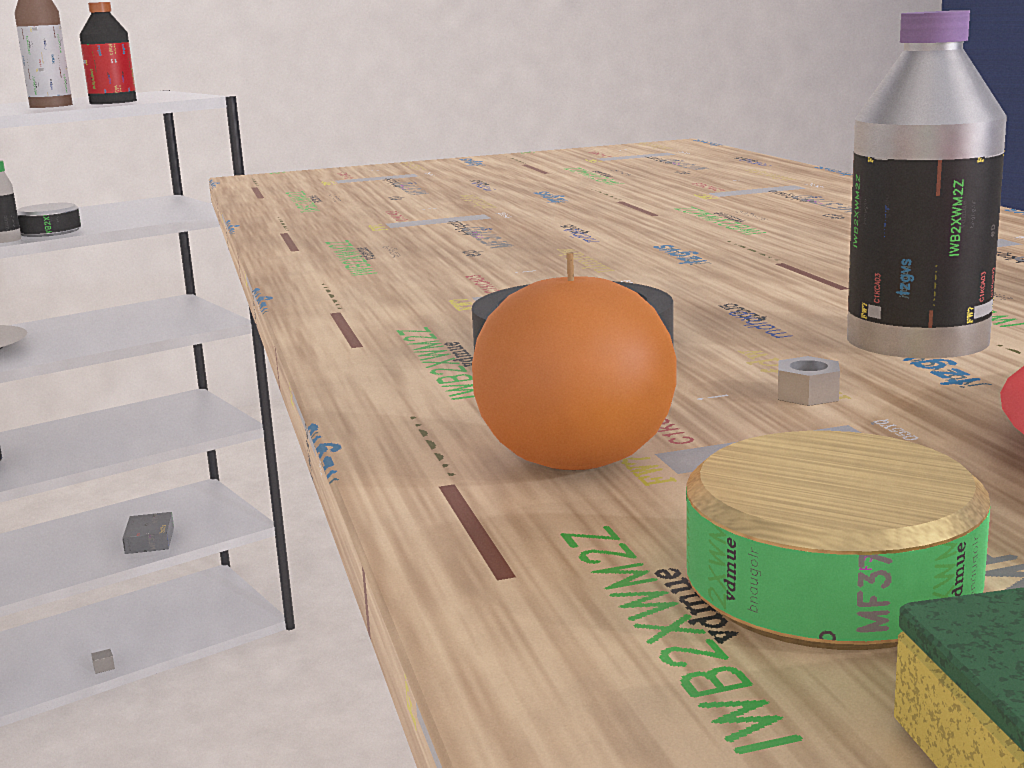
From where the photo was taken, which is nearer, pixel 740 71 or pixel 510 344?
pixel 510 344

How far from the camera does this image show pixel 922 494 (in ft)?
1.111

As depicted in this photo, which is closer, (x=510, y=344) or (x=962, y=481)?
(x=962, y=481)

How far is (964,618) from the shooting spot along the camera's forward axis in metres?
0.277

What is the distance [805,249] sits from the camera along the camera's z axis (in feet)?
2.724

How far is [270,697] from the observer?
1819mm

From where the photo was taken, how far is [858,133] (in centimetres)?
57.8

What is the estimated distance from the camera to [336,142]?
10.344 ft

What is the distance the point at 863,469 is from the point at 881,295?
24.3 cm

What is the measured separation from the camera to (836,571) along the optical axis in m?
0.318

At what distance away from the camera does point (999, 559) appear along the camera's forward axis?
1.233ft

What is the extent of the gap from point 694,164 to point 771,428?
80.7cm

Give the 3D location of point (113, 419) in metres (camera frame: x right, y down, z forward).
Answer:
(-0.647, 0.058, 1.986)

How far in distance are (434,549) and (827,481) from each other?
5.09 inches

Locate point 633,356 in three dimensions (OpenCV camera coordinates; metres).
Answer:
(0.043, -0.010, 0.429)

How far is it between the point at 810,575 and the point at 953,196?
0.297 m

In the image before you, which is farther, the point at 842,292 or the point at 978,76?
the point at 842,292
